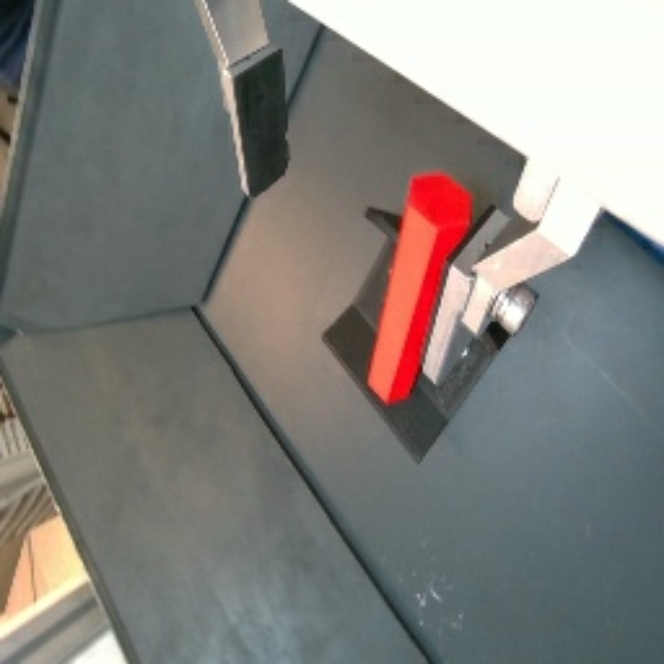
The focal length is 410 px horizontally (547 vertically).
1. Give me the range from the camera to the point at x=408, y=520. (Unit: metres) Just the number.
0.386
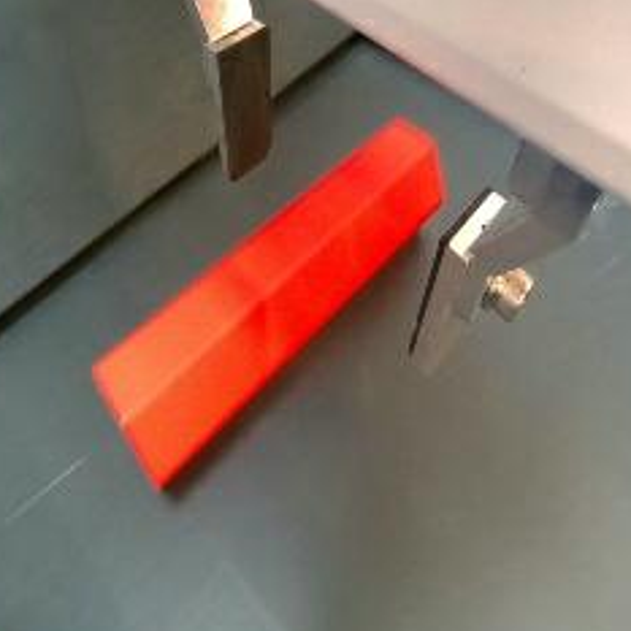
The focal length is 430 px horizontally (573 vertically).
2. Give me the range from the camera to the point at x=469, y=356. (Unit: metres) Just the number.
0.177
